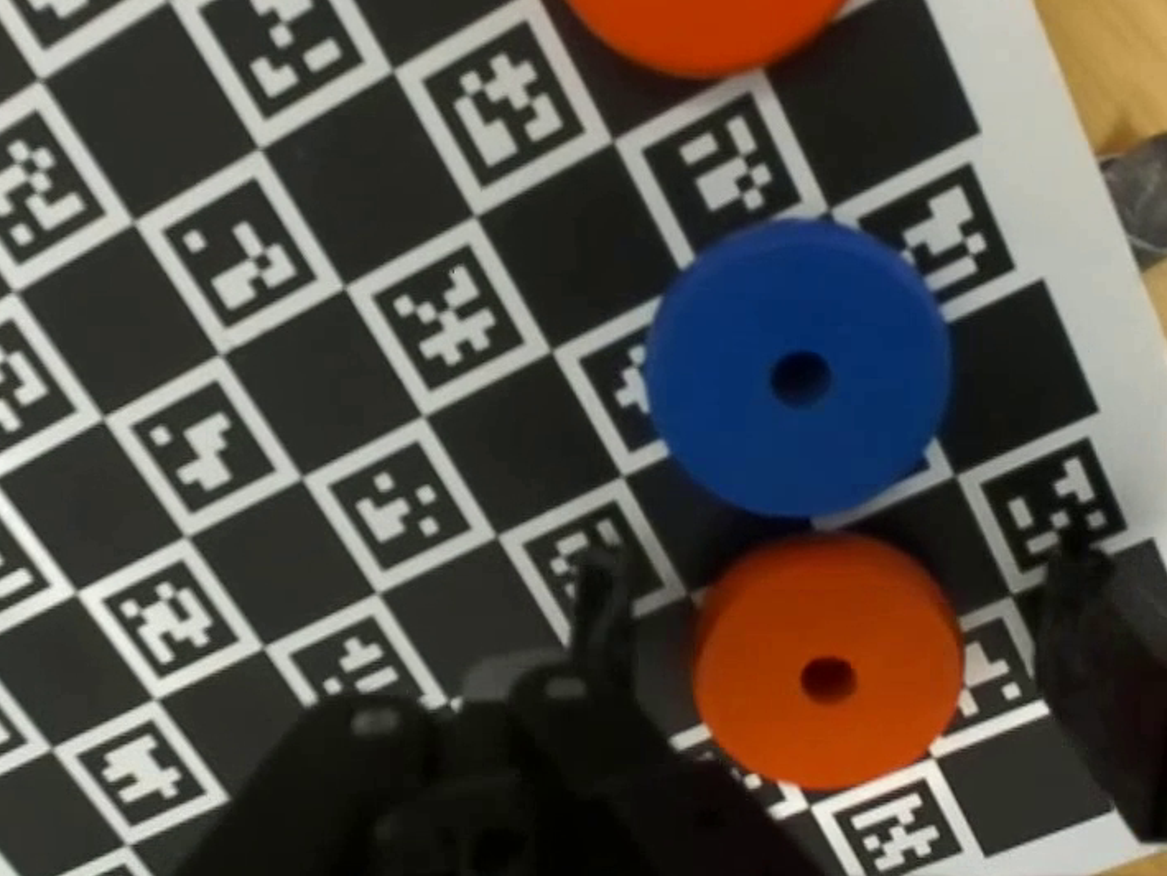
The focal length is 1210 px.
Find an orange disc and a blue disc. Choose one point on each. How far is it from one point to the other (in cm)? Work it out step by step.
Orange disc: at (827, 623), depth ~ 15.8 cm
Blue disc: at (800, 318), depth ~ 14.5 cm
Difference in the image plane ~ 3.9 cm
Depth difference = 15.8 - 14.5 = 1.3 cm
Total distance = sqrt(difference in the image plane**2 + depth difference**2) = sqrt(3.9**2 + 1.3**2) = 4.1 cm
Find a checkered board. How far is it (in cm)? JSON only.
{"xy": [285, 363], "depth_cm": 16.2}
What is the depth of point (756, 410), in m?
0.149
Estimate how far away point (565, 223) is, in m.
0.153
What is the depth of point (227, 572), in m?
0.173
